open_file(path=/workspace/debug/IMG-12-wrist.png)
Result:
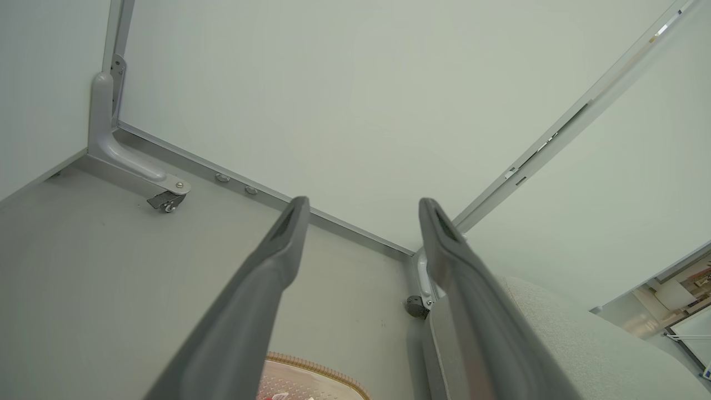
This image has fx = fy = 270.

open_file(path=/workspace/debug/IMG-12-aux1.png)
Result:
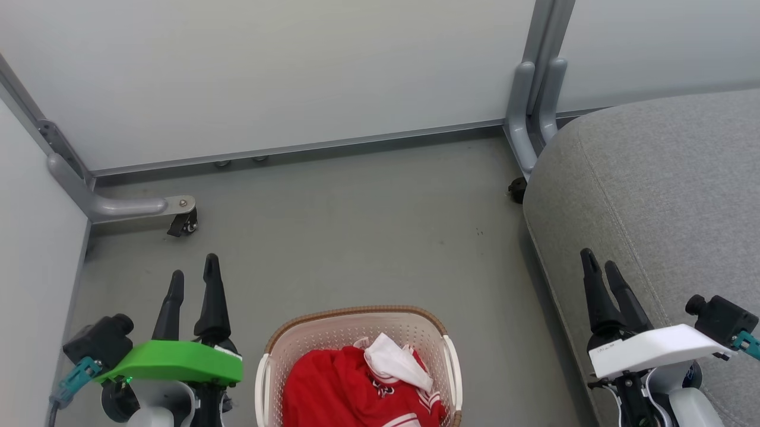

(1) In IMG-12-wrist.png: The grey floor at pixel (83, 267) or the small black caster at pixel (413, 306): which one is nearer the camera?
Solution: Closer: the grey floor
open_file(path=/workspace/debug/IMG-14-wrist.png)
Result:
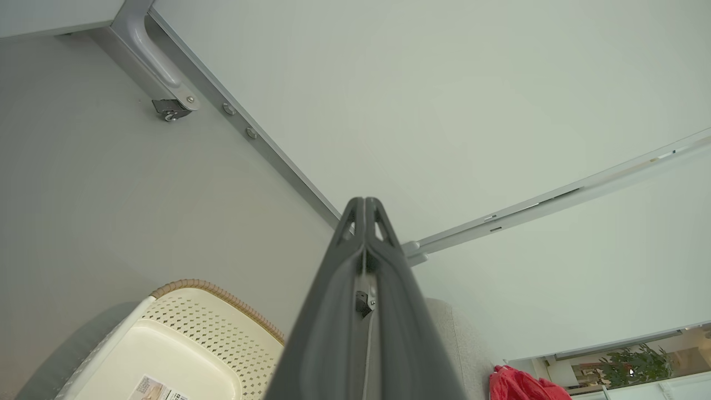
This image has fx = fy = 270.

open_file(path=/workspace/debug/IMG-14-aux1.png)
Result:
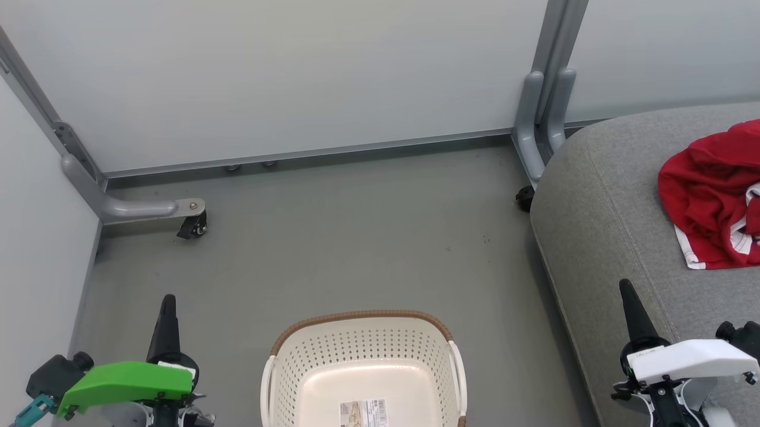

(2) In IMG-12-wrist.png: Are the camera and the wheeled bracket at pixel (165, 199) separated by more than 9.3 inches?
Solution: Yep
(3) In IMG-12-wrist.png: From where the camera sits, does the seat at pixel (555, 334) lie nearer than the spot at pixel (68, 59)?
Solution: Nope
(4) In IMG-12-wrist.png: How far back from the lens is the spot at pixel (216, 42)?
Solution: Its depth is about 20.2 inches.
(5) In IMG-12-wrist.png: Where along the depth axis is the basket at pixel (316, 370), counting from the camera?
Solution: Maybe 15.7 inches.
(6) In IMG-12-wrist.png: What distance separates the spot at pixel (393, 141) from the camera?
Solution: Depth: 26.0 inches.
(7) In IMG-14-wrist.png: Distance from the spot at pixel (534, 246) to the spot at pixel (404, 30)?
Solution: About 28.8 inches, straight-line.
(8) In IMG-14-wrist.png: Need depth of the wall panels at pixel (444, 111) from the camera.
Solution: The camera is 24.2 inches from the wall panels at pixel (444, 111).
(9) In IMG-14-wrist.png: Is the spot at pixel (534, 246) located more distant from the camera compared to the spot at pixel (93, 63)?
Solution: Yep
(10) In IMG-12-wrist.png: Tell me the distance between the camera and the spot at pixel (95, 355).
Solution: Roughly 14.5 inches.
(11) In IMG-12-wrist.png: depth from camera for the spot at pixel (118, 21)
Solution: 16.7 inches from the camera.
